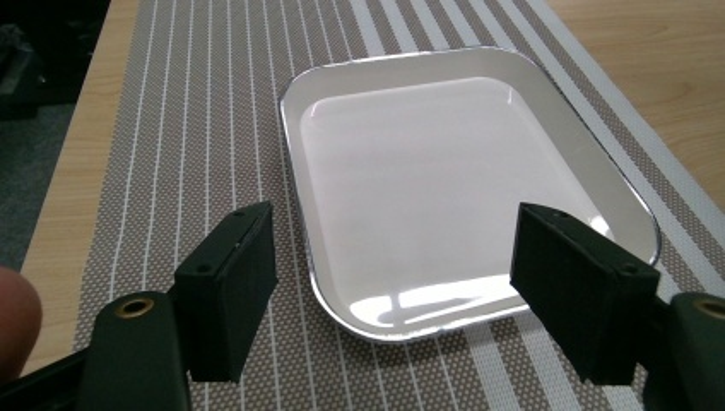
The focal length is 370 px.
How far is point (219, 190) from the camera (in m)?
0.181
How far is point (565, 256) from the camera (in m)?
0.076
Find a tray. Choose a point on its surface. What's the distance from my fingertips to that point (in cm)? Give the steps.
Where the fingertips would meet: at (394, 230), depth: about 11.4 cm
Tray: at (445, 180), depth: about 19.0 cm
Forward = object depth - fingertip depth = 19.0 - 11.4 = 7.6 cm
Right of the fingertips: about 3.3 cm
Down from the fingertips: about -2.0 cm
Straight-line distance = sqrt(forward^2 + right^2 + down^2) = sqrt(7.6^2 + 3.3^2 + (-2.0)^2) = 8.5 cm
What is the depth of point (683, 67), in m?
0.248
